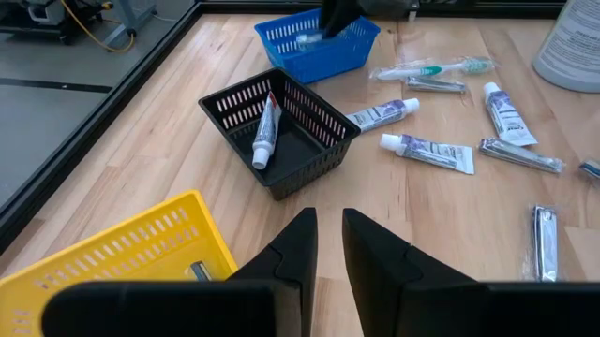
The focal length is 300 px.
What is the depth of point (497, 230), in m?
0.279
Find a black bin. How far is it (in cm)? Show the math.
Pixel: (282, 132)
Endpoints: (239, 155), (316, 95)
Size in the image = sqrt((316 - 239)**2 + (155 - 95)**2) = 98 px
Actual size ~ 11.4 cm
Distance = focal length * actual size / size in the image = 300 * 11.4 / 98 = 34.9 cm
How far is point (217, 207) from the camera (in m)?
0.313
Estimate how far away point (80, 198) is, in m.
0.328
